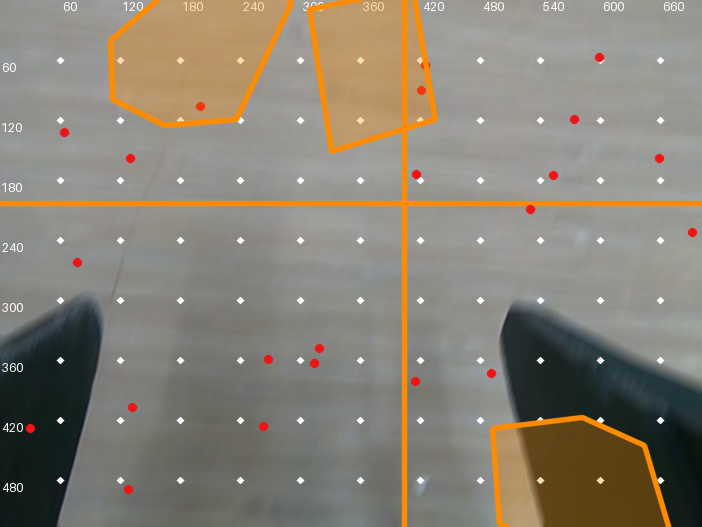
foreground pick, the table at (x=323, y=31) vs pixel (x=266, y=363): pixel (x=266, y=363)
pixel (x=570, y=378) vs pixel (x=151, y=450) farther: pixel (x=151, y=450)
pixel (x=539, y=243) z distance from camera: 0.23 meters
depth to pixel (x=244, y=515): 0.18 meters
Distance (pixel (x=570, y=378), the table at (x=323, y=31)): 0.18 meters
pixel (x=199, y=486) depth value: 0.19 meters
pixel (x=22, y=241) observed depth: 0.21 meters
